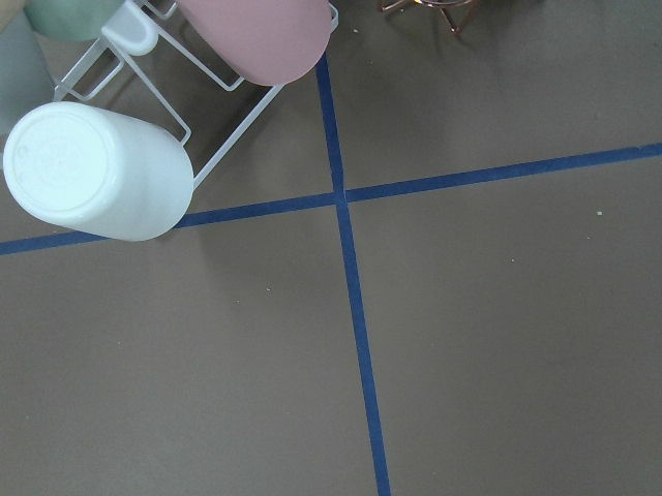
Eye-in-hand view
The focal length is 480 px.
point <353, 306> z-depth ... 0.377 metres
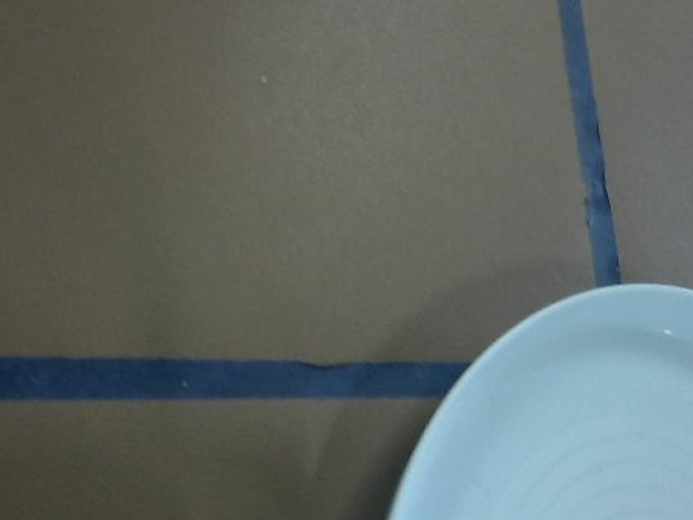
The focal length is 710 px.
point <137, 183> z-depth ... 0.179 metres
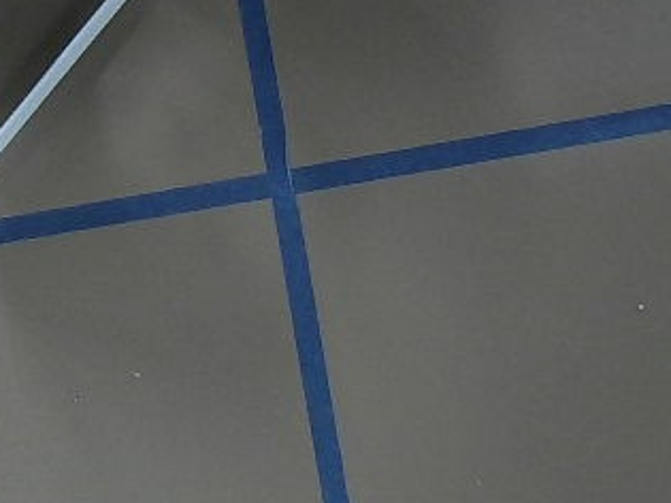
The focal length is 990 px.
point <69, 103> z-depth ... 0.374 metres
